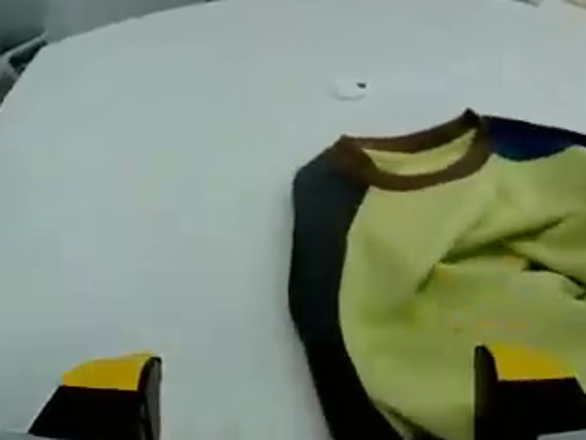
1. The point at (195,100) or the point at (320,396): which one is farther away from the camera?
The point at (195,100).
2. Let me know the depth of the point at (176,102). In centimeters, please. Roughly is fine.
40 cm.
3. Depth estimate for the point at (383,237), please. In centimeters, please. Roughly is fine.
22 cm.
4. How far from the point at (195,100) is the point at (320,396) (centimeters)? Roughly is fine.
34 cm.
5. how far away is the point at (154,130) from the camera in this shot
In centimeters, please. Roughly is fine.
36 cm.
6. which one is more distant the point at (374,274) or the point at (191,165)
The point at (191,165).
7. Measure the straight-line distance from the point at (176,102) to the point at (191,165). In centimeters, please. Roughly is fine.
13 cm.
